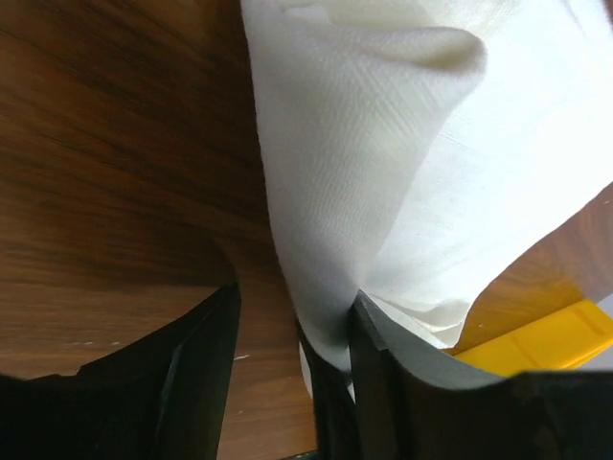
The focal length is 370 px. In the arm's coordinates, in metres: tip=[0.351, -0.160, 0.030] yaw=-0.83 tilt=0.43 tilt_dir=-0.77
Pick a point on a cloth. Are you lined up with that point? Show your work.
Cloth: at (431, 128)
Going straight down, the gripper lands at: (277, 265)
Offset right in the picture: about 0.042 m
Offset up in the picture: about 0.068 m
Picture right, in the arm's axes = (cos(yaw), sin(yaw)) = (cos(-0.83), sin(-0.83)) = (0.675, -0.738)
Picture up, in the arm's axes = (-sin(yaw), cos(yaw)) = (0.738, 0.675)
Move = offset right * picture right + offset up * picture up = 0.042 * (0.675, -0.738) + 0.068 * (0.738, 0.675) = (0.079, 0.015) m
Target = tip + move = (0.351, -0.160) + (0.079, 0.015) = (0.430, -0.145) m
Length of the move = sqrt(0.079^2 + 0.015^2) = 0.080 m
Lined up (within 0.02 m)? 0.080 >= 0.02, so no
